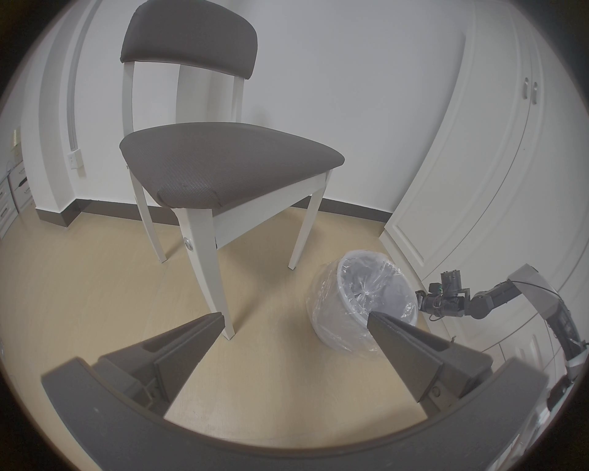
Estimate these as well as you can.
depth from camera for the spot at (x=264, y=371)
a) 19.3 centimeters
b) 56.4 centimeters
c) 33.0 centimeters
c) 33.0 centimeters
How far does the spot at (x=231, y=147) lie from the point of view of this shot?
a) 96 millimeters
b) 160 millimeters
b) 160 millimeters
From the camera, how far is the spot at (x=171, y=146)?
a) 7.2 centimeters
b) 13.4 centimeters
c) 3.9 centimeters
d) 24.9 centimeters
b) 13.4 centimeters
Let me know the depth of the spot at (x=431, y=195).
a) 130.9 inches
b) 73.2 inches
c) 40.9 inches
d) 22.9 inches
d) 22.9 inches
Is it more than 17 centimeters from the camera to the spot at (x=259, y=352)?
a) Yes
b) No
a) Yes
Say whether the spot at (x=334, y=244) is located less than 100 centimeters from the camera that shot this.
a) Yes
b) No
a) Yes
